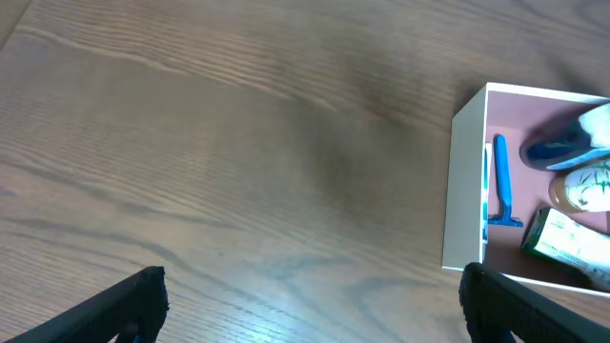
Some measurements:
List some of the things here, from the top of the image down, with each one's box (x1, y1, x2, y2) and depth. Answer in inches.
1. white box: [442, 83, 610, 297], 13.8 in
2. dark blue bottle: [520, 104, 610, 171], 11.5 in
3. blue razor: [488, 134, 523, 227], 14.5 in
4. brown bottle: [549, 159, 610, 213], 12.3 in
5. green and white box: [522, 208, 610, 292], 12.9 in

